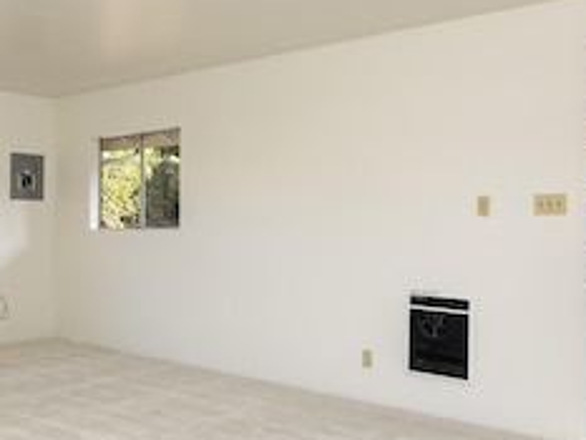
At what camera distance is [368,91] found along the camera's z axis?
185 inches

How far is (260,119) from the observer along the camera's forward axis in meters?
5.17

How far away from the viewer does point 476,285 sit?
430 cm

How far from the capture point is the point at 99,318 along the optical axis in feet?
20.2

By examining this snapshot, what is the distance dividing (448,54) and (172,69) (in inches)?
84.2

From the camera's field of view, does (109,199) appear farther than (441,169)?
Yes

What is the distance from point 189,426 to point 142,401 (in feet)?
1.96

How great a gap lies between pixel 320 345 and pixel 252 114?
5.75 feet

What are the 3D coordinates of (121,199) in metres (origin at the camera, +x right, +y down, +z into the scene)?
(-1.59, -0.18, 6.17)

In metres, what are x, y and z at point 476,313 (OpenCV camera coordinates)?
(1.02, 0.55, 4.29)

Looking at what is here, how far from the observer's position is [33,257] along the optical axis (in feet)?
21.0

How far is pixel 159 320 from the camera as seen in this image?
5731mm

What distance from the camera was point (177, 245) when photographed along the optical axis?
5.63 metres

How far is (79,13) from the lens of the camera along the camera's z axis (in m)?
3.84

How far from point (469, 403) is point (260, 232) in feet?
5.99

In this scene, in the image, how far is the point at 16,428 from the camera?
363cm

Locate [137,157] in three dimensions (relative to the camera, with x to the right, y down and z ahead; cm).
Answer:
(-142, -56, 605)

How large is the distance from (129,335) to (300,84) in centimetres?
264

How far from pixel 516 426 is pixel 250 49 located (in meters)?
2.90
